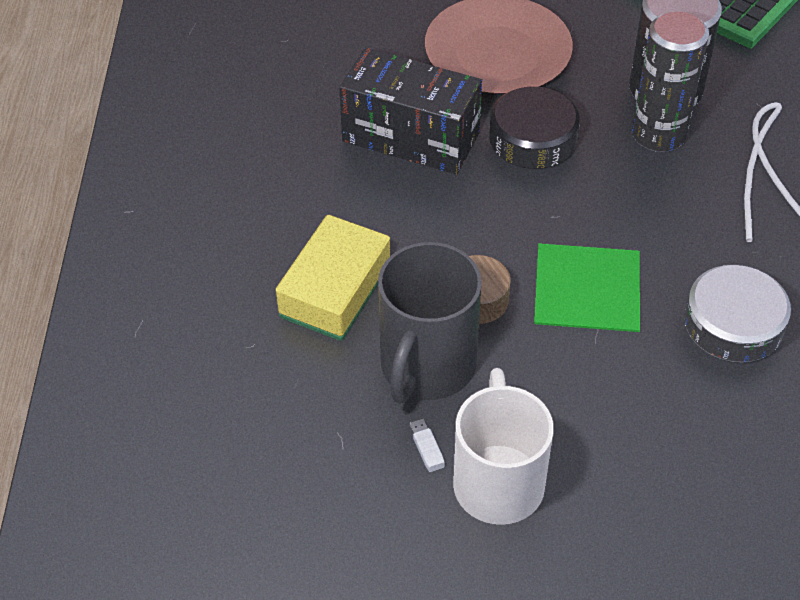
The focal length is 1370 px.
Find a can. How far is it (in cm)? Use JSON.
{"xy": [737, 313], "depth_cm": 114.7}
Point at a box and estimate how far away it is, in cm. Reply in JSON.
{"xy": [410, 110], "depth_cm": 125.7}
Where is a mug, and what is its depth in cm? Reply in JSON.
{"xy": [501, 439], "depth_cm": 109.5}
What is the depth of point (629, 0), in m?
1.458
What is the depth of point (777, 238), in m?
1.245
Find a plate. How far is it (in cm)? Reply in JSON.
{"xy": [500, 43], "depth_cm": 141.0}
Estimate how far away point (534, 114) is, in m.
1.299
